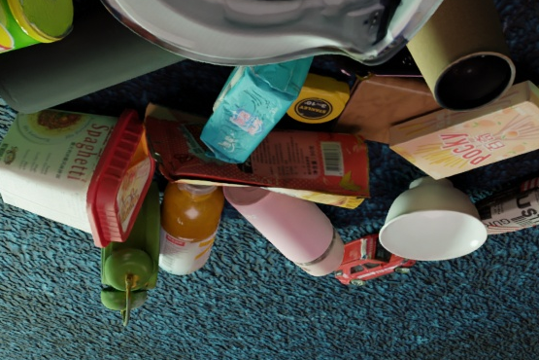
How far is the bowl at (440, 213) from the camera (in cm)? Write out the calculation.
Endpoints: (378, 232), (488, 232)
Physical span ≈ 12.1 cm
Apparent span = 488 - 378 = 110 px
Focal length ≈ 890 px
Distance = focal length * physical span / apparent span = 890 * 12.1 / 110 = 97.9 cm
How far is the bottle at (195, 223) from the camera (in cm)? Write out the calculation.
Endpoints: (187, 183), (187, 274)
Physical span ≈ 10.1 cm
Apparent span = 274 - 183 = 91 px
Distance = focal length * physical span / apparent span = 890 * 10.1 / 91 = 98.8 cm
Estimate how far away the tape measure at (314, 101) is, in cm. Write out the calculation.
Endpoints: (329, 76), (306, 124)
Physical span ≈ 4.9 cm
Apparent span = sqrt((329 - 306)^2 + (124 - 76)^2) = 53 px
Distance = focal length * physical span / apparent span = 890 * 4.9 / 53 = 82.3 cm
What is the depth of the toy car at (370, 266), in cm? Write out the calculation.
Endpoints: (339, 281), (414, 260)
Physical span ≈ 9.6 cm
Apparent span = sqrt((414 - 339)^2 + (281 - 260)^2) = 78 px
Distance = focal length * physical span / apparent span = 890 * 9.6 / 78 = 109.5 cm
